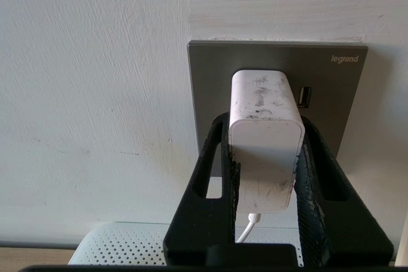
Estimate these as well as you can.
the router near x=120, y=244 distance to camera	21.3 centimetres
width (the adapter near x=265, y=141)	2.8 centimetres
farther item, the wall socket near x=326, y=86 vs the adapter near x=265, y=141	the wall socket
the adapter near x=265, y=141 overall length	6.8 centimetres
